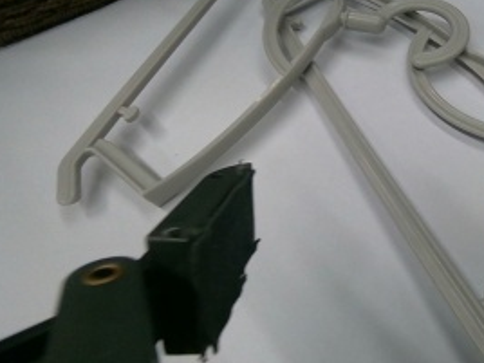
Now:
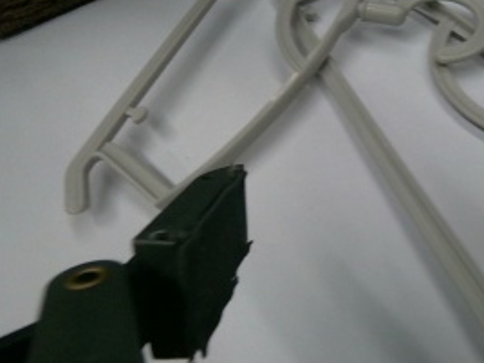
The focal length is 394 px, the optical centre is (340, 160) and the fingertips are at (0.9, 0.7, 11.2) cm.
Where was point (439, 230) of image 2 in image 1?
[414, 221]
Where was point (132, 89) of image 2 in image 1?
[125, 90]
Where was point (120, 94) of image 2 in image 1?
[113, 94]
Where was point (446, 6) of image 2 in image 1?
[423, 15]
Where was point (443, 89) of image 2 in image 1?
[419, 91]
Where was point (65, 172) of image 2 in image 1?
[59, 166]
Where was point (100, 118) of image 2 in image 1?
[93, 116]
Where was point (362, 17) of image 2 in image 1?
[344, 25]
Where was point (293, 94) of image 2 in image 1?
[277, 95]
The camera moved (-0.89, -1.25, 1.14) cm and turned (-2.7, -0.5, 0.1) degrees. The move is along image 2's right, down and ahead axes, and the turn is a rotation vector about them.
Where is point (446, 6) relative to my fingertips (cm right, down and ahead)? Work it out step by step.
In image 1: (423, 15)
Lens distortion: small
Without the rotation = (423, 15) rotated by (2.7, 0.5, -0.1) degrees = (428, -7)
Disparity in x = 428 - 446 = -18 px
Pixels from centre = 428 - 340 = 88 px
Depth = (focal length * move right - pixels from centre * move ahead) / disparity = (394 * (-0.89) - 88 * 1.14) / (-18) = (-350.66 - 100.32) / (-18) = -450.98 / (-18) = 25.1 cm
Right of the camera = (x - centre x) * depth / focal length = (446 - 340) * 25.1 / 394 = 6.8 cm
Down from the camera = (y - centre y) * depth / focal length = (6 - 160) * 25.1 / 394 = -9.8 cm
Offset = (right, down, depth) - fingertips = (6.8, -9.8, 25.1) - (0.9, 0.7, 11.2) = (5.9, -10.5, 13.9) cm
Would the fingertips close on that exact spot? no
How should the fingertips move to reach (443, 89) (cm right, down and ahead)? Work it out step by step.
In image 1: (419, 91)
Lens distortion: small
Without the rotation = (419, 91) rotated by (2.7, 0.5, -0.1) degrees = (423, 71)
Disparity in x = 423 - 443 = -20 px
Pixels from centre = 423 - 340 = 83 px
Depth = (focal length * move right - pixels from centre * move ahead) / disparity = (394 * (-0.89) - 83 * 1.14) / (-20) = (-350.66 - 94.62) / (-20) = -445.28 / (-20) = 22.3 cm
Right of the camera = (x - centre x) * depth / focal length = (443 - 340) * 22.3 / 394 = 5.8 cm
Down from the camera = (y - centre y) * depth / focal length = (89 - 160) * 22.3 / 394 = -4.0 cm
Offset = (right, down, depth) - fingertips = (5.8, -4.0, 22.3) - (0.9, 0.7, 11.2) = (4.9, -4.7, 11.1) cm
Would the fingertips close on that exact spot? no
